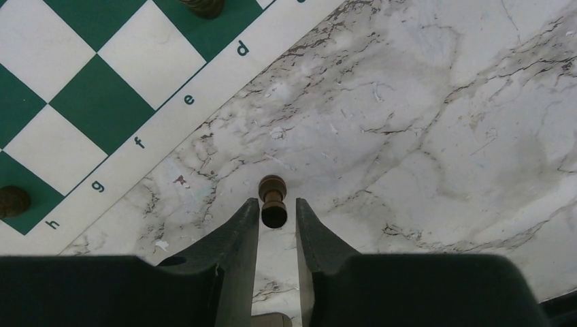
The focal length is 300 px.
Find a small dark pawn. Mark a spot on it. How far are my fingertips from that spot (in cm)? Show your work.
Where the fingertips would meet: pixel (276, 204), depth ≈ 14.9 cm
Small dark pawn: pixel (15, 197), depth ≈ 15.7 cm
Ahead = object depth - fingertip depth = 15.7 - 14.9 = 0.8 cm
Right of the fingertips ≈ -14.1 cm
Down from the fingertips ≈ -0.2 cm
Total distance = sqrt(ahead^2 + right^2 + down^2) = sqrt(0.8^2 + (-14.1)^2 + (-0.2)^2) = 14.1 cm
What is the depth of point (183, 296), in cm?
5.0
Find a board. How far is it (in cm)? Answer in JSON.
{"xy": [121, 69], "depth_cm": 14.4}
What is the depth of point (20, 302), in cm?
3.1
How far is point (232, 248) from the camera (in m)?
0.084
